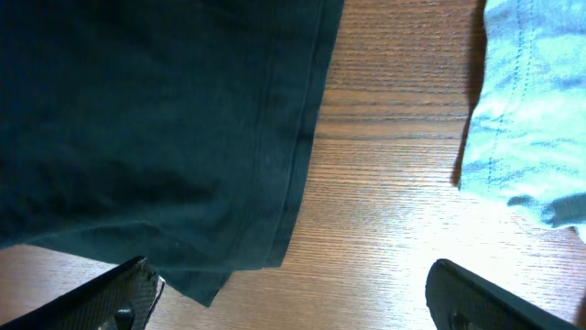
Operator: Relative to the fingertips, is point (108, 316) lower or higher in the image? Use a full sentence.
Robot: In the image, point (108, 316) appears lower than the fingertips.
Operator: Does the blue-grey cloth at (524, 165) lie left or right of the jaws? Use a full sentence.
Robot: The lateral correction needed for the blue-grey cloth at (524, 165) is to the right.
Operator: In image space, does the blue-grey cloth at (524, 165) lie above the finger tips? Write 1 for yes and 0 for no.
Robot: 1.
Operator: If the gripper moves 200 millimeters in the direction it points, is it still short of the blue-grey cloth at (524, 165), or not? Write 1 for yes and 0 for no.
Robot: 0
